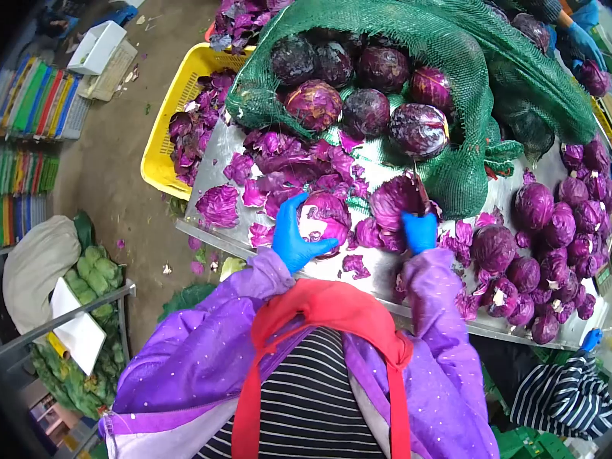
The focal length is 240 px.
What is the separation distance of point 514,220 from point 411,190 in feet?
1.186

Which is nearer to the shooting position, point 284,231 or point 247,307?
point 247,307

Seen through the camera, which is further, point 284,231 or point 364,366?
point 284,231

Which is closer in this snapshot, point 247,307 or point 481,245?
point 247,307

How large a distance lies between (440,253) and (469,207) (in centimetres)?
11.5

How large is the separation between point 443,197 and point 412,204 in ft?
0.221

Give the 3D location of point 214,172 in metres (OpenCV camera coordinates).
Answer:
(-0.214, -0.133, 0.510)

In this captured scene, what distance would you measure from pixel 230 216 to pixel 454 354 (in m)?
0.511

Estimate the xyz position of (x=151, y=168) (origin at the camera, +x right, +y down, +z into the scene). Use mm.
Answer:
(-619, -241, 766)

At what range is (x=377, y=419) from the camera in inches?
5.79

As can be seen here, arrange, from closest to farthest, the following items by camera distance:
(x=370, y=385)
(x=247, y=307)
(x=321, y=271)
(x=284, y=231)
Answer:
(x=370, y=385) < (x=247, y=307) < (x=284, y=231) < (x=321, y=271)

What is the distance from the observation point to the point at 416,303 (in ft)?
1.208

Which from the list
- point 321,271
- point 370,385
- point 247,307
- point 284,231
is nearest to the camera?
point 370,385

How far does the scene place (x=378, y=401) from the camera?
0.531 ft

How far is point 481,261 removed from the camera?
42.7 cm

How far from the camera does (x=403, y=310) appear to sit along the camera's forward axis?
1.590 feet

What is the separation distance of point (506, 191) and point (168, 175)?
1.170 m

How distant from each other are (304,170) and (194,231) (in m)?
0.282

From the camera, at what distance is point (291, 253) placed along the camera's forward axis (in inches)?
15.47

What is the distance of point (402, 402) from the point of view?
0.538ft

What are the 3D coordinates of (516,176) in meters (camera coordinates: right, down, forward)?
(0.595, -0.154, 0.456)

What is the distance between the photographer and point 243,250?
48.5 centimetres

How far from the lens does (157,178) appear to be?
0.787 m
